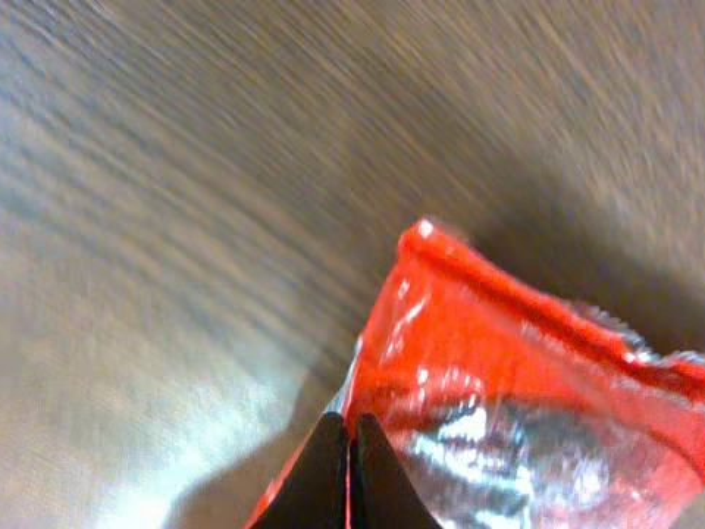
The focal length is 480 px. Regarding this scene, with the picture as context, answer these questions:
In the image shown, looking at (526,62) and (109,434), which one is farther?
(109,434)

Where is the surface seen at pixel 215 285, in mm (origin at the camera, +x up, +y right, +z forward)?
(-5, -34, 119)

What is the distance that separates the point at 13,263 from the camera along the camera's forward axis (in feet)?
0.373

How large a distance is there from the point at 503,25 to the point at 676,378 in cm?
9.9

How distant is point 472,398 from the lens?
0.123 meters

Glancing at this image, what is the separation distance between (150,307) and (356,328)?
5.3 cm

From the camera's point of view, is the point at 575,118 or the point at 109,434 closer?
the point at 575,118

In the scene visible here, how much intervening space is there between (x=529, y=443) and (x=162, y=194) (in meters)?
0.113

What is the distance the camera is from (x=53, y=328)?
0.120m

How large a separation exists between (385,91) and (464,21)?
22 mm

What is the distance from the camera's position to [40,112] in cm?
10.2

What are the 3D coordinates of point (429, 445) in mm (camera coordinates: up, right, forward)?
(-48, 20, 125)

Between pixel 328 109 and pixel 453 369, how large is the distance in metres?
0.070

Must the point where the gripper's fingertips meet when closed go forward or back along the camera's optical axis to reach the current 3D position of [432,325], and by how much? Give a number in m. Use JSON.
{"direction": "forward", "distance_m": 0.022}

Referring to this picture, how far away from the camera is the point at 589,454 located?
12.8 cm

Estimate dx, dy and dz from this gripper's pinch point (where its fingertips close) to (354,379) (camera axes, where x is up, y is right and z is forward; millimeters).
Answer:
(5, 2, 28)

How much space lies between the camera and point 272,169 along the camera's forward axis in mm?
109

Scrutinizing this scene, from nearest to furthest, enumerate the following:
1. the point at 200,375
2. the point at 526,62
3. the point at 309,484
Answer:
the point at 309,484 < the point at 526,62 < the point at 200,375

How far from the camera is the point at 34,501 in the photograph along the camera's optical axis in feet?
0.459

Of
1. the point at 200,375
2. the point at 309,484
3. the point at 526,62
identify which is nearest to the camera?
the point at 309,484

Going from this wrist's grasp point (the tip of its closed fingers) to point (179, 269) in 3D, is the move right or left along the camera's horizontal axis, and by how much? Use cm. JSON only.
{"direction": "left", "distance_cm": 4.1}

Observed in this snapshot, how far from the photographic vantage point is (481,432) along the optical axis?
0.125 meters

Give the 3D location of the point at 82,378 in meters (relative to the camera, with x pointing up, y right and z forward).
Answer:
(-0.030, -0.072, 0.126)

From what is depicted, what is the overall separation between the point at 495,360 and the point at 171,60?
4.03 inches

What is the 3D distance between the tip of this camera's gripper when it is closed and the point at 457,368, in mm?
38

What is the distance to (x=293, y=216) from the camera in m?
0.114

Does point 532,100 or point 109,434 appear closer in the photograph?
point 532,100
